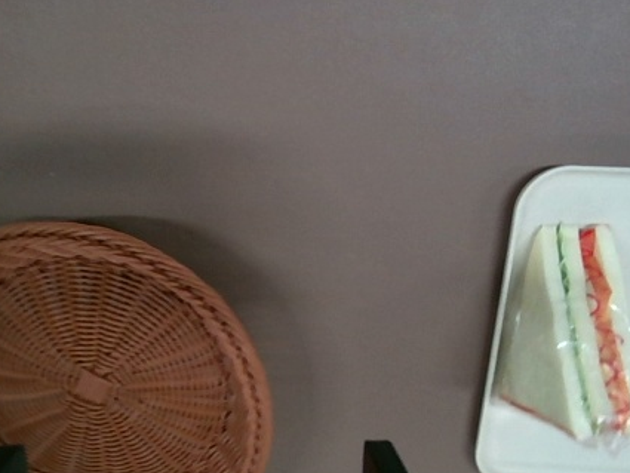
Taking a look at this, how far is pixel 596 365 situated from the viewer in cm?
37.2

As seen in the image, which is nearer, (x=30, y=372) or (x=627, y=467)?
(x=30, y=372)

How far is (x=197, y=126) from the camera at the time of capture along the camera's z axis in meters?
0.407

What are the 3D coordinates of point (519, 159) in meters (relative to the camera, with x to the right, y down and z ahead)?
(0.141, -0.053, 0.415)

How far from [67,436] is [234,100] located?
1.019 ft

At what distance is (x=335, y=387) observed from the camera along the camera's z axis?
1.525 ft

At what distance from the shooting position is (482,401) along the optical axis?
0.468 meters

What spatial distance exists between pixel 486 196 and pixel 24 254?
334 millimetres

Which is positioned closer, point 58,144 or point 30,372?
point 58,144

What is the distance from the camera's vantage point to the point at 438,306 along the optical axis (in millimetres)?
446

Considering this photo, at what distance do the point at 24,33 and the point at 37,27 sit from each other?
0.011m

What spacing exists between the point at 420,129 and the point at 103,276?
10.01 inches

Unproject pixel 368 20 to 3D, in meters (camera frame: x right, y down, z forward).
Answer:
(0.034, -0.142, 0.388)

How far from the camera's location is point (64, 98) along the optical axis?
1.315 feet

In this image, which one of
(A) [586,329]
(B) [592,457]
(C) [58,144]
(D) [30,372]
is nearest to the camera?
(A) [586,329]

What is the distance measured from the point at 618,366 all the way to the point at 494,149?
16.3 centimetres

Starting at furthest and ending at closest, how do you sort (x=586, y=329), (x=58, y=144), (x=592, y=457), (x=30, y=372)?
(x=592, y=457), (x=30, y=372), (x=58, y=144), (x=586, y=329)

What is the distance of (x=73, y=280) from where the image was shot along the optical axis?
0.422m

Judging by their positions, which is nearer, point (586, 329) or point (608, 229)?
point (586, 329)

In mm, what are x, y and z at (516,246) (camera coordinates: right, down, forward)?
(146, 8, 431)

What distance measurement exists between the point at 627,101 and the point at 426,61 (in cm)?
13.7

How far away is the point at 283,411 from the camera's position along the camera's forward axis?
0.471 m

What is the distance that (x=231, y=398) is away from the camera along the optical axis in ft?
1.462
